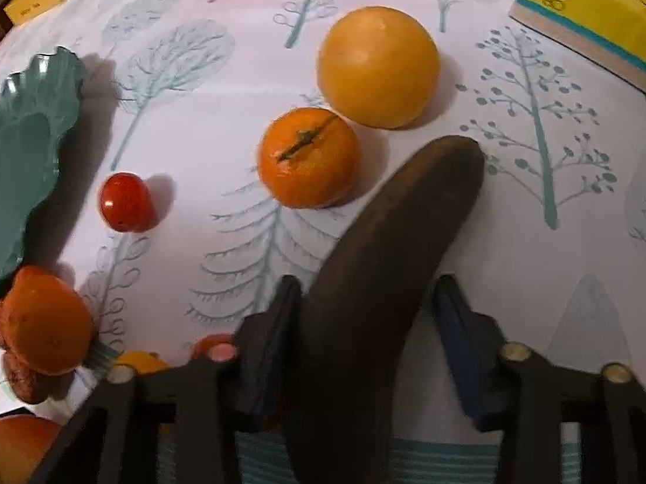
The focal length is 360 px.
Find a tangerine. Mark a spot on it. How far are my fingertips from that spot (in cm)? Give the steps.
Where the fingertips would meet: pixel (370, 289), depth ≈ 12.9 cm
Tangerine: pixel (308, 151), depth ≈ 12.1 cm
Forward = object depth − fingertip depth = 12.1 − 12.9 = -0.8 cm
Right of the fingertips ≈ -2.1 cm
Down from the fingertips ≈ -5.0 cm
Distance = √(forward² + right² + down²) = √((-0.8)² + (-2.1)² + (-5.0)²) = 5.5 cm
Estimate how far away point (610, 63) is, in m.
0.171
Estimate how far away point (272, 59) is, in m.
0.192
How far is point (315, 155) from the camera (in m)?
0.121
